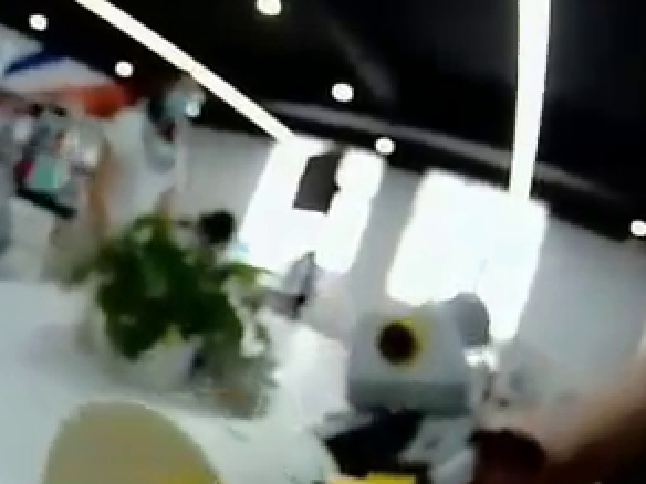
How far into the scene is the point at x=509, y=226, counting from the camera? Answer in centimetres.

508.9 centimetres.

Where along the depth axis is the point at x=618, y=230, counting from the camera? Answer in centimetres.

467.3 centimetres.

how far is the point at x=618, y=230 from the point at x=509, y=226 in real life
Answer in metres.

1.351 metres.

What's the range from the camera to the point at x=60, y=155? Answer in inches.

161.6 inches.

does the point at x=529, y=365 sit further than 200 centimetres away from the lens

Yes.

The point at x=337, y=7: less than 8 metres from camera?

Yes.

